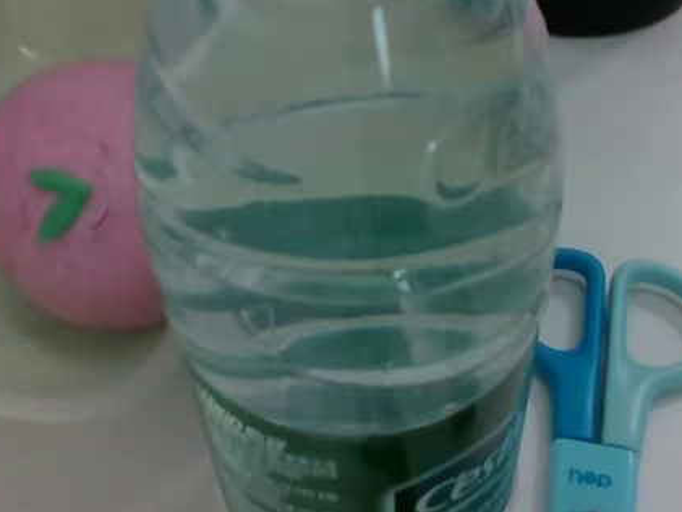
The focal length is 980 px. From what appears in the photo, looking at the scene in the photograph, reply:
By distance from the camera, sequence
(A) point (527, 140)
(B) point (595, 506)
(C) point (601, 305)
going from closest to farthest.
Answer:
(B) point (595, 506) < (C) point (601, 305) < (A) point (527, 140)

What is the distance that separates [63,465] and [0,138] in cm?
7.8

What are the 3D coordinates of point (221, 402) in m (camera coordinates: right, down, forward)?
(-0.019, 0.023, 0.155)

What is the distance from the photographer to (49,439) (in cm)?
23.7

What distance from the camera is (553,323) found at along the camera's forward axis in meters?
0.250

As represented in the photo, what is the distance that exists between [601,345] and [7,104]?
155 mm

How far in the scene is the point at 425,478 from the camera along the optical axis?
15.7 centimetres

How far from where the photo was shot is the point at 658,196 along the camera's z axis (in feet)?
0.905

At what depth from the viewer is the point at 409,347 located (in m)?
0.142

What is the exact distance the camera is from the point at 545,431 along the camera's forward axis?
23.1cm

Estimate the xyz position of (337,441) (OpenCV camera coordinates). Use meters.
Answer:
(0.000, 0.027, 0.147)

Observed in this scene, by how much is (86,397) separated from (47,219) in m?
0.048

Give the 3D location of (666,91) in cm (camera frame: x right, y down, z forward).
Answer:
(10.0, -5.1, 30.4)

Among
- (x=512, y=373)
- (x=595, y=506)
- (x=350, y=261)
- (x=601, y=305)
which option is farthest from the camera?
(x=601, y=305)

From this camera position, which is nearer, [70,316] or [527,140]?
[70,316]

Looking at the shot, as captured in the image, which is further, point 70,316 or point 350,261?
point 70,316

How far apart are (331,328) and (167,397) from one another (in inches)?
4.48

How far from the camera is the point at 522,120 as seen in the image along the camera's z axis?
29.5 cm

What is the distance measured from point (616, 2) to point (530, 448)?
0.159m

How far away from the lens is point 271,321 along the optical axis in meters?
0.139

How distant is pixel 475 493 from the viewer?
0.170 meters

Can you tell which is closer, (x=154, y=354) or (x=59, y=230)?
(x=59, y=230)

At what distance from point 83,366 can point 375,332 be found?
130 mm
